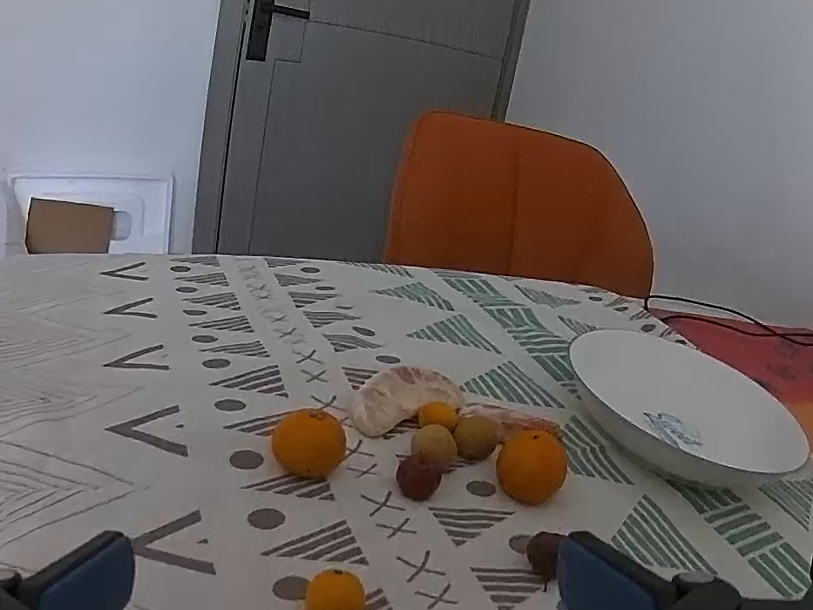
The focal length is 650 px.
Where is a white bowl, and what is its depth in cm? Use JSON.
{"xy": [692, 416], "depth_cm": 47.2}
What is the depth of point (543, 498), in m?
0.35
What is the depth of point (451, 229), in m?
0.90
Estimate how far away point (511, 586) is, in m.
0.29
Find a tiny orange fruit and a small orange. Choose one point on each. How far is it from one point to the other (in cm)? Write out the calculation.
Tiny orange fruit: pixel (334, 601), depth ≈ 25.0 cm
Small orange: pixel (531, 464), depth ≈ 34.3 cm
Offset in the image plane ≈ 11.4 cm
Depth offset = 34.3 − 25.0 = 9.3 cm
Total distance = √(offset in the image plane² + depth offset²) = √(11.4² + 9.3²) = 14.7 cm
